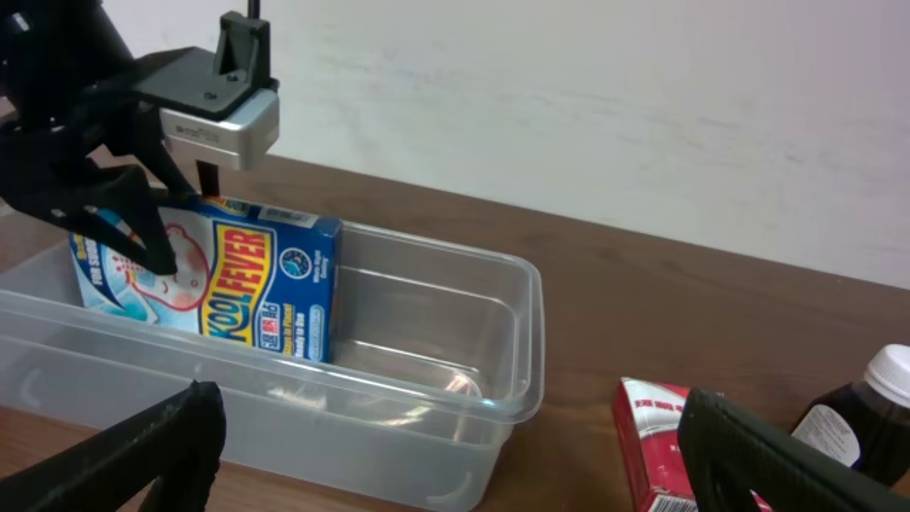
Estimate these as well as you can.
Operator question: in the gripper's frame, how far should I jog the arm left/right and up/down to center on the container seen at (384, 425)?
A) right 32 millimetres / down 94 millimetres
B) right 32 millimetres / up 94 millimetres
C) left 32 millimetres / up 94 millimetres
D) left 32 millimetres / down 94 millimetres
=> D)
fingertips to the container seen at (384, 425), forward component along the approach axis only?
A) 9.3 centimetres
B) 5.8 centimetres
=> A)
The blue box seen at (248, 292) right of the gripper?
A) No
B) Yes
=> A)
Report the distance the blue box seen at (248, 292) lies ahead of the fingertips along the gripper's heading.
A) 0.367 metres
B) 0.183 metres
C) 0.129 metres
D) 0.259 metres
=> B)
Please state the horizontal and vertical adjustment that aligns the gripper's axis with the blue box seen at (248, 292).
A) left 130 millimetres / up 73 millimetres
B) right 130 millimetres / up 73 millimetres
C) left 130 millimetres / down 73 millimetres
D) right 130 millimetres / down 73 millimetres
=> C)
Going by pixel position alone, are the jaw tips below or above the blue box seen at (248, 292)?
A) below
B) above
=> A)
